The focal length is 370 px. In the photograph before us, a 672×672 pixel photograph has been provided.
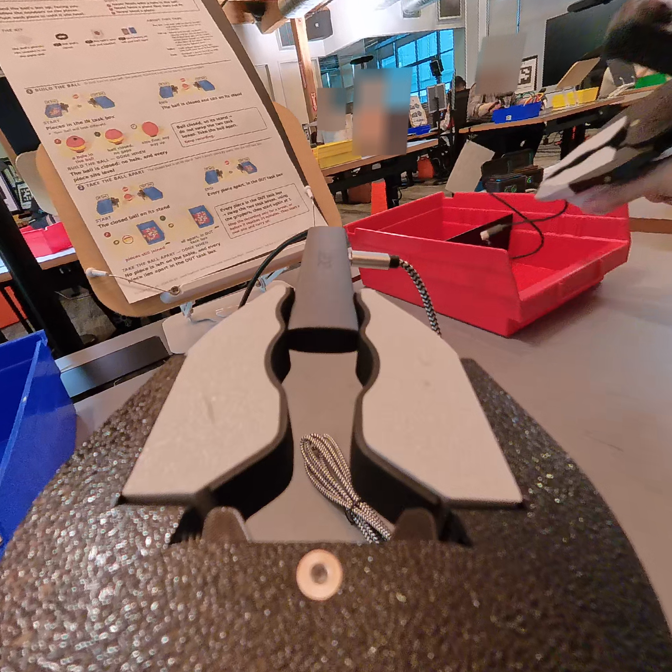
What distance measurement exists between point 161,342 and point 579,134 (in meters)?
4.387

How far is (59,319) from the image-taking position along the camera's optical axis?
73.6cm

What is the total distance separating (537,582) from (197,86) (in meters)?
0.606

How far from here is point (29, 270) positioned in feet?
2.219

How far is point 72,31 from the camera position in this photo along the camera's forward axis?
0.429 metres

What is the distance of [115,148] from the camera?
420mm

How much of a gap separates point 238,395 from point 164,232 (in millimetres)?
418

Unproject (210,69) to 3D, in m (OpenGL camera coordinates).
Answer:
(-0.177, 0.374, -0.491)

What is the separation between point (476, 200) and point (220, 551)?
25.15 inches

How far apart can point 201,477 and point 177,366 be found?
33 mm

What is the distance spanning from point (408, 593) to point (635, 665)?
0.028 m

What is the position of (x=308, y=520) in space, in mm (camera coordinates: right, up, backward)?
(-20, -126, -258)

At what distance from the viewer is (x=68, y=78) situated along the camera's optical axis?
1.357 feet

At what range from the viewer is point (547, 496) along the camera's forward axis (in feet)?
0.214

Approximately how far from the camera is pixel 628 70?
12.423ft

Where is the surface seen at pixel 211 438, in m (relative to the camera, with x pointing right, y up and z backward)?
(-0.025, -0.020, -0.072)

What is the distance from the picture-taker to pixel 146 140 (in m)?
0.437

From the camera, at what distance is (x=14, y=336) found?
8.285 ft
